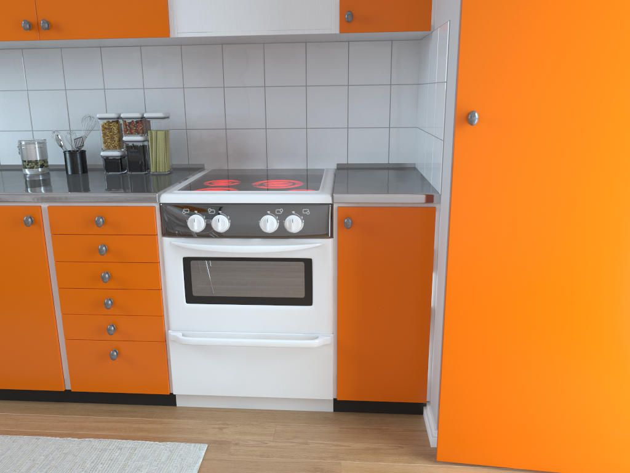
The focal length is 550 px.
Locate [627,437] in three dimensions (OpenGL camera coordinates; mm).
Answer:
(1011, -636, -1675)

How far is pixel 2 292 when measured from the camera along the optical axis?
207cm

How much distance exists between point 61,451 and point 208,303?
709 mm

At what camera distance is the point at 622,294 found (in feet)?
5.16

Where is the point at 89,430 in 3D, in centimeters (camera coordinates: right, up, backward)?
(-77, -74, -202)

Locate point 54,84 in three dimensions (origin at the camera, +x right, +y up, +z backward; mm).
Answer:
(-1134, 679, -2531)

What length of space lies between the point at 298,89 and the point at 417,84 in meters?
0.52

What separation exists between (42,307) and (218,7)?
4.32ft

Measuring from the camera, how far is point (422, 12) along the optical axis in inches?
78.4

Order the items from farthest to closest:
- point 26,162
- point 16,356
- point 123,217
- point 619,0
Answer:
point 26,162, point 16,356, point 123,217, point 619,0

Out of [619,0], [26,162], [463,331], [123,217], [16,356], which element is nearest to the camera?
[619,0]

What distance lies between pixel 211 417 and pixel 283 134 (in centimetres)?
126

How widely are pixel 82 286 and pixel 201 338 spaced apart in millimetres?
491

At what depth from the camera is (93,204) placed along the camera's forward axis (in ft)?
6.45

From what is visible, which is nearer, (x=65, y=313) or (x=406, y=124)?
(x=65, y=313)

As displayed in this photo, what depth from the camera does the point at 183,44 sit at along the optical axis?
2424 mm

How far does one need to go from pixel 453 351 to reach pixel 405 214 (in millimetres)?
477

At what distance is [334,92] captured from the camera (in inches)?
95.9

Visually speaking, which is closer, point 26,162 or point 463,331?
point 463,331

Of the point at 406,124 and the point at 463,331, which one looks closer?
the point at 463,331

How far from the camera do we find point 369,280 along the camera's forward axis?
194 centimetres

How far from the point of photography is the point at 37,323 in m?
2.09

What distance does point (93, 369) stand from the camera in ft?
6.95
